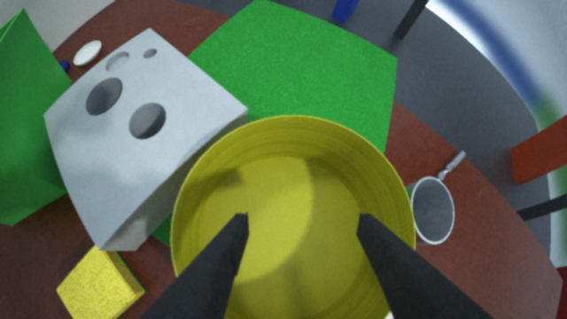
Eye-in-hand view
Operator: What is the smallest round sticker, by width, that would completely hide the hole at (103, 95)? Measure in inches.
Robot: 1.9 in
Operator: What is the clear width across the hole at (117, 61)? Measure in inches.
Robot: 1.3 in
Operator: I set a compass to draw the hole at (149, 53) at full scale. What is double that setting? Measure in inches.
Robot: 0.7 in
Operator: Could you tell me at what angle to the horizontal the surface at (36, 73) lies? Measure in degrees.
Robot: 90 deg
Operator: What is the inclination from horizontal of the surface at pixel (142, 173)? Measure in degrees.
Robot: 0 deg
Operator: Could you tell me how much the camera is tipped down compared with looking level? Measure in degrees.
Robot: 66 deg
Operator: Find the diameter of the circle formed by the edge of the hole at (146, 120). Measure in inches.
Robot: 1.4 in
